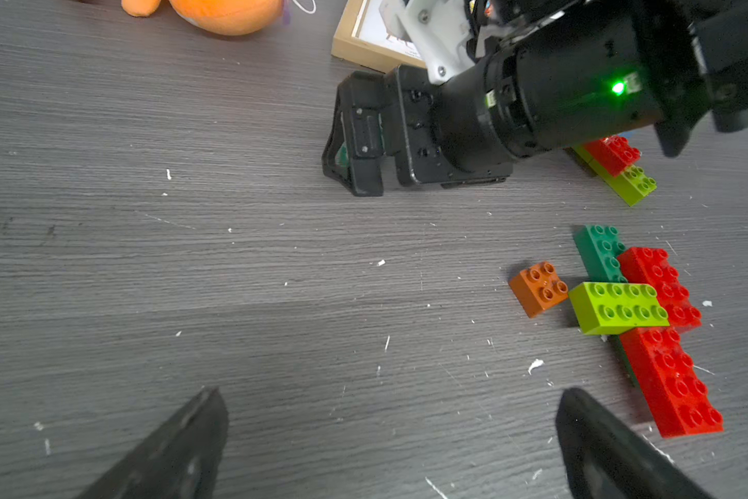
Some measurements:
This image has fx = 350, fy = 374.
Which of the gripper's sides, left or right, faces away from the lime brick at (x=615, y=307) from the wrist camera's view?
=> left
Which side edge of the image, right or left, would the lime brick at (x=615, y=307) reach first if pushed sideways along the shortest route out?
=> right
